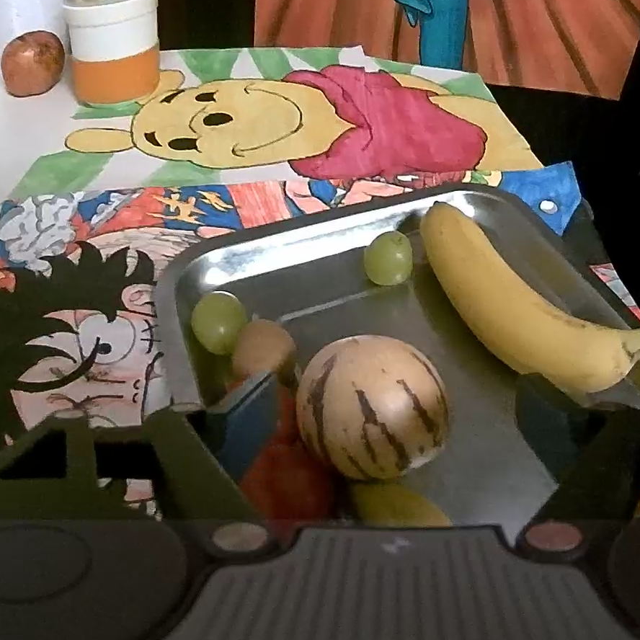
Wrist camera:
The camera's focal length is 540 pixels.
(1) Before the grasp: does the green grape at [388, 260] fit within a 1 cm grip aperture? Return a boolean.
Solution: false
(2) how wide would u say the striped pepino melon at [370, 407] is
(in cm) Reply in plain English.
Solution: From the image, the width of the striped pepino melon at [370, 407] is estimated at 5.0 cm.
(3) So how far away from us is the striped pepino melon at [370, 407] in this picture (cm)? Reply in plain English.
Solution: The striped pepino melon at [370, 407] sits 15.8 cm from the camera.
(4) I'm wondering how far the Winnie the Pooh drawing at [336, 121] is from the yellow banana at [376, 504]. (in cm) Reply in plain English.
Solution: Measured in 3D, the distance from the yellow banana at [376, 504] to the Winnie the Pooh drawing at [336, 121] is 31.1 cm.
